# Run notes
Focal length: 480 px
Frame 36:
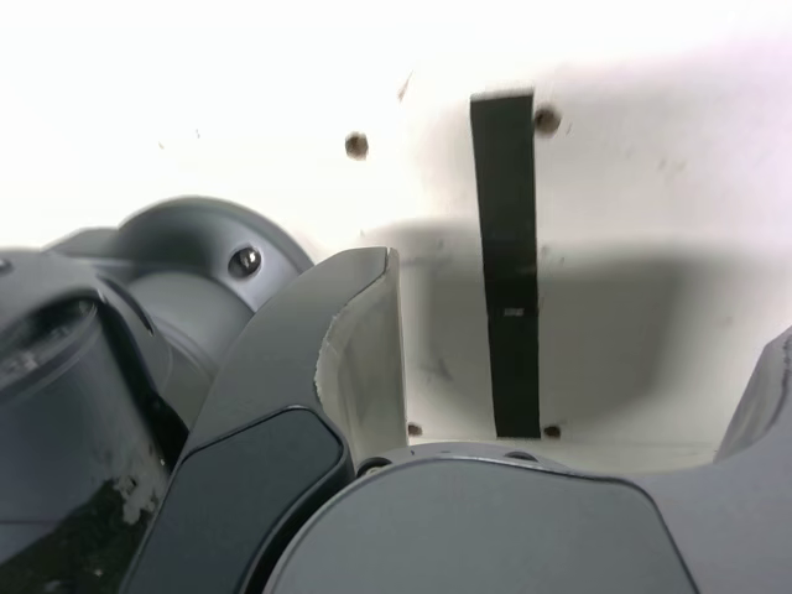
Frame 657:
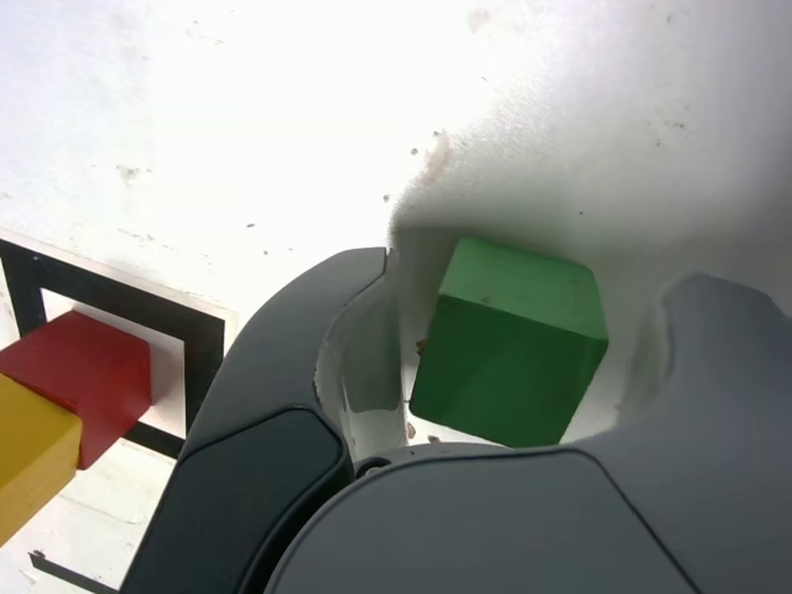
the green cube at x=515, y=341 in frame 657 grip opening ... 1.5 inches
